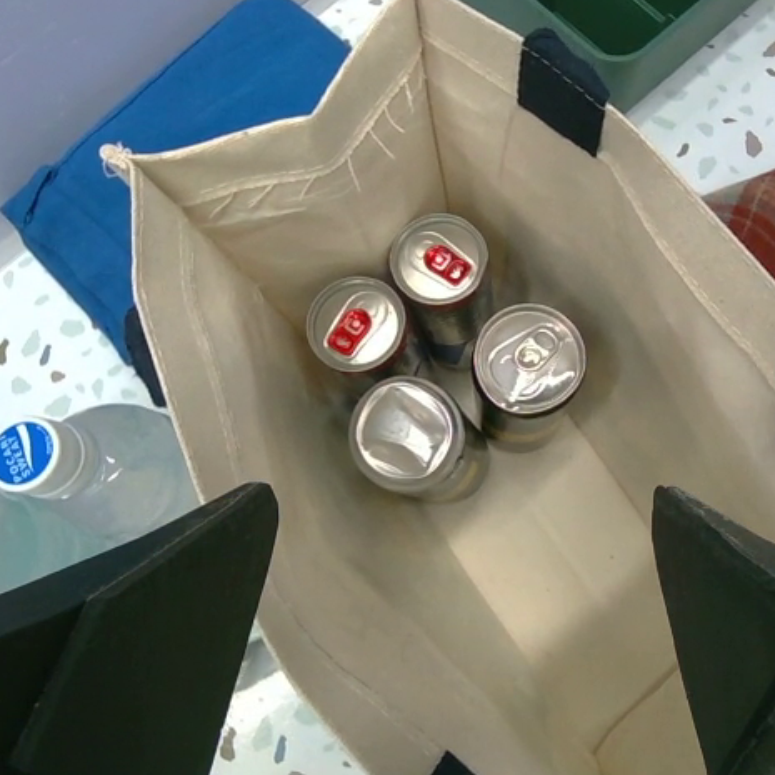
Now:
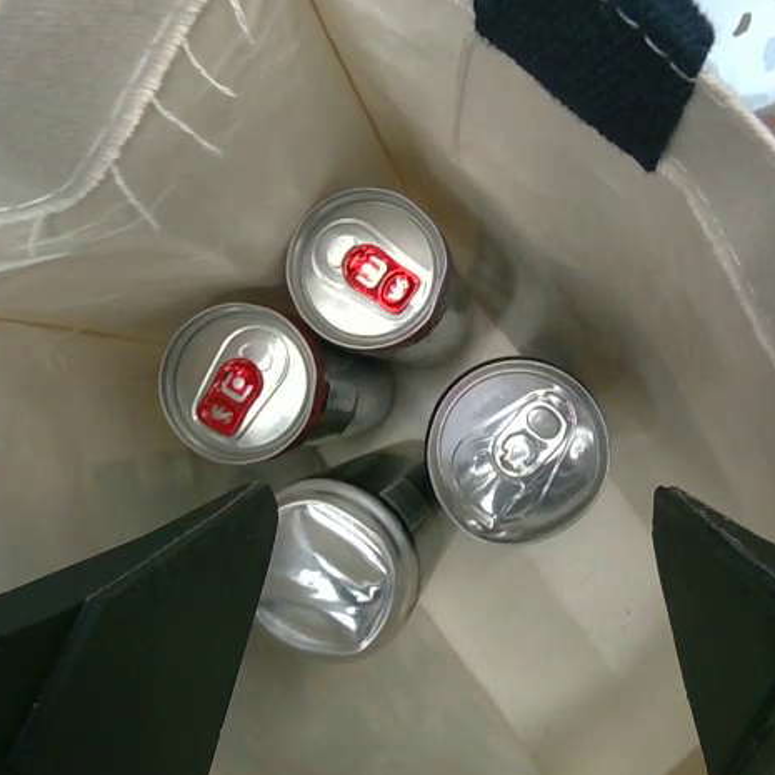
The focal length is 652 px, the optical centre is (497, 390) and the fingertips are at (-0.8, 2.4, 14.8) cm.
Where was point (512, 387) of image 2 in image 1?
[526, 321]
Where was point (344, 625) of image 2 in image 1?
[419, 458]
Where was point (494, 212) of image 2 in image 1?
[517, 222]
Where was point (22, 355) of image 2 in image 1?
[243, 288]
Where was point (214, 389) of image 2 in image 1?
[340, 326]
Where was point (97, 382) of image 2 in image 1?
[271, 318]
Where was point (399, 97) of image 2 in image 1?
[469, 153]
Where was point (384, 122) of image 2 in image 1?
[453, 179]
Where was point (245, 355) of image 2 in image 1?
[361, 307]
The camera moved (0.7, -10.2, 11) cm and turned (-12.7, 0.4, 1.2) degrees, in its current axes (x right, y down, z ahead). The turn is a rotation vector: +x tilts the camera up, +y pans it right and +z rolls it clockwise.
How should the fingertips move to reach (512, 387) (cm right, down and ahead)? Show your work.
Same point in image 1: (526, 321)
Lens distortion: small
With the camera's turn undone = (526, 321) rotated by (12.7, -0.4, -1.2) degrees = (520, 168)
Disparity in y = 168 - 387 = -219 px
Pixels from centre = 168 - 390 = -222 px
Depth = (focal length · move down - pixels from centre · move ahead) / disparity = (652 · (-10.2) - (-222) · 11) / (-219) = (-6650.4 - (-2442)) / (-219) = -4208.4 / (-219) = 19.2 cm
Right of the camera = (x - centre x) · depth / focal length = (512 - 497) · 19.2 / 652 = 0.4 cm
Down from the camera = (y - centre y) · depth / focal length = (387 - 390) · 19.2 / 652 = -0.1 cm
From the fingertips = (right, down, depth) - fingertips = (0.4, -0.1, 19.2) - (-0.8, 2.4, 14.8) = (1.2, -2.5, 4.4) cm
Between the fingers? no
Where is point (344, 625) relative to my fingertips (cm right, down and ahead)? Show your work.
Same point in image 1: (419, 458)
Lens distortion: small
With the camera's turn undone = (419, 458) rotated by (12.7, -0.4, -1.2) degrees = (414, 315)
Disparity in y = 315 - 625 = -310 px
Pixels from centre = 315 - 390 = -75 px
Depth = (focal length · move down - pixels from centre · move ahead) / disparity = (652 · (-10.2) - (-75) · 11) / (-310) = (-6650.4 - (-825)) / (-310) = -5825.4 / (-310) = 18.8 cm
Right of the camera = (x - centre x) · depth / focal length = (344 - 497) · 18.8 / 652 = -4.4 cm
Down from the camera = (y - centre y) · depth / focal length = (625 - 390) · 18.8 / 652 = 6.8 cm
From the fingertips = (right, down, depth) - fingertips = (-4.4, 6.8, 18.8) - (-0.8, 2.4, 14.8) = (-3.6, 4.4, 4.0) cm
Between the fingers? no
